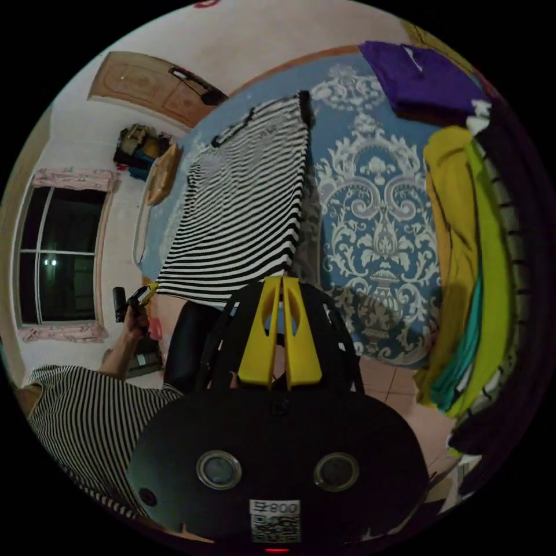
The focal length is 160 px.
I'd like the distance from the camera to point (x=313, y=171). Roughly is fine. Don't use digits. Thirty centimetres.
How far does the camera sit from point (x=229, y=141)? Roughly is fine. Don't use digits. Forty-seven centimetres.
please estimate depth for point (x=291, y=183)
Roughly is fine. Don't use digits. Thirty-two centimetres.
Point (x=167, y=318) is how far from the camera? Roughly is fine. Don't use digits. Two hundred thirty-five centimetres.
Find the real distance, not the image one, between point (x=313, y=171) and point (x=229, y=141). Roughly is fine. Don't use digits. Forty-three centimetres.
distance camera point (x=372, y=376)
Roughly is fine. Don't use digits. Sixty-eight centimetres.
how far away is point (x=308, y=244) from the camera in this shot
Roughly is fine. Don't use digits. Thirty centimetres.
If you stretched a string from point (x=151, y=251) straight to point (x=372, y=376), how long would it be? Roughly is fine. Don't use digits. One hundred fifty-three centimetres.
